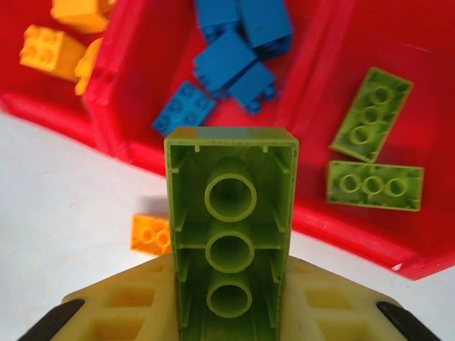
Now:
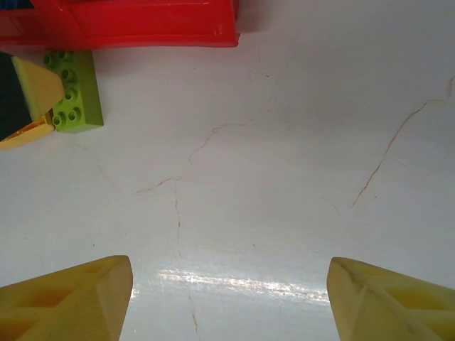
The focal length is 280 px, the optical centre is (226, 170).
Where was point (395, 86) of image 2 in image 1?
out of view
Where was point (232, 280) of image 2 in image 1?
out of view
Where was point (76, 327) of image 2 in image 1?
on the gripper
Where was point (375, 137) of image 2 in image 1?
out of view
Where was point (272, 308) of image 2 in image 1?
out of view
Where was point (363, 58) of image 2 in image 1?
out of view
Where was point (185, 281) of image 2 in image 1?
out of view
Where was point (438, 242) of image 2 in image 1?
out of view
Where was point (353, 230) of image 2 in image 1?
out of view
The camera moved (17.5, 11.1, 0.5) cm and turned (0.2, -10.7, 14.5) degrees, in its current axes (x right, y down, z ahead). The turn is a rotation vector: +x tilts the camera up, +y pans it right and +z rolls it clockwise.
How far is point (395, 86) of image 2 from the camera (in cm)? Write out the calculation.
Same point in image 1: out of view, so can't triangulate
Estimated depth ~ 16.1 cm
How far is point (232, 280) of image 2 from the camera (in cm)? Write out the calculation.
Same point in image 1: out of view, so can't triangulate
Estimated depth ~ 20.1 cm
